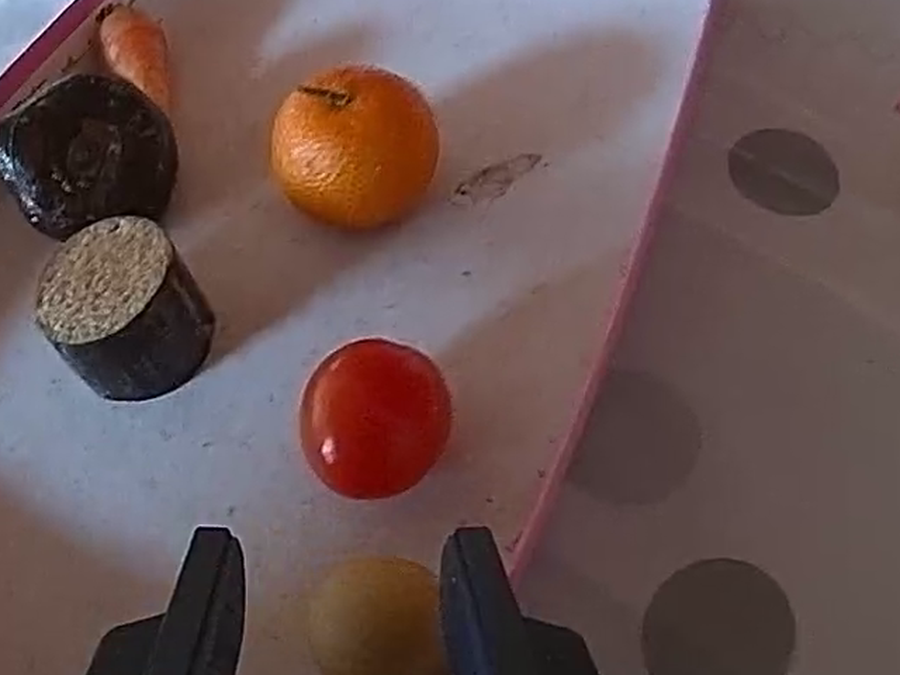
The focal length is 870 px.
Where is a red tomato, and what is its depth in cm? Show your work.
Pixel: (377, 404)
Opposite edges: (375, 339), (375, 498)
Size in pixels = 498 - 339 = 159 px
Real size ≈ 3.0 cm
Depth = focal length × real size / size in pixels = 870 × 3.0 / 159 = 16.4 cm
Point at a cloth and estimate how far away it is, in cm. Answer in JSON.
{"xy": [831, 523], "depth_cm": 15.0}
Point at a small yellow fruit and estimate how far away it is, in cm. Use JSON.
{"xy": [370, 613], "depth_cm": 13.7}
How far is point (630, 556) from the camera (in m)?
0.15
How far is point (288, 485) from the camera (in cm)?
17.6
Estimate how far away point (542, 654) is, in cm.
8.8
